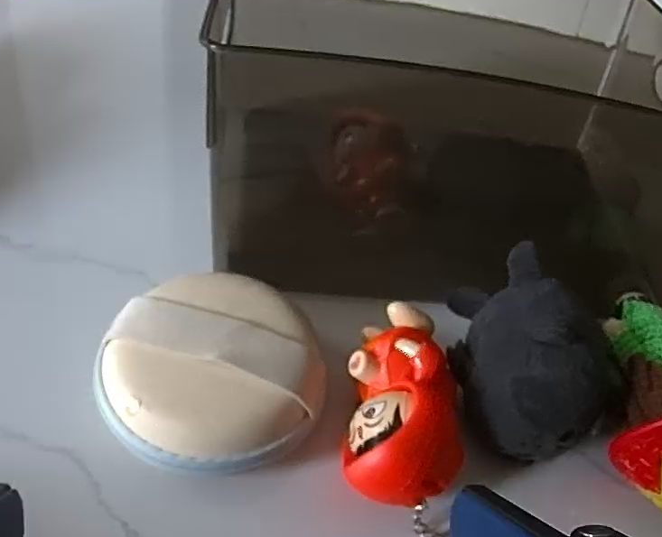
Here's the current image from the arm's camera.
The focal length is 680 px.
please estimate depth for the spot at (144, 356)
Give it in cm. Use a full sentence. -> The distance between the lens and the spot at (144, 356) is 30.3 cm.
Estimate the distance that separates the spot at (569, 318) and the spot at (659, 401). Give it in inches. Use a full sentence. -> The spot at (569, 318) and the spot at (659, 401) sit about 2.5 in from each other.
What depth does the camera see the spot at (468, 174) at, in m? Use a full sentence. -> Relative to the camera, the spot at (468, 174) sits at a depth of 0.329 m.
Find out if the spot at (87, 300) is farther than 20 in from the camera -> no
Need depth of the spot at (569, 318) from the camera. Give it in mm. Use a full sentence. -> Measured from the camera, the spot at (569, 318) is 312 mm away.
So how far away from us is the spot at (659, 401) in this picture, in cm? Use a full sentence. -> The spot at (659, 401) sits 30.5 cm from the camera.
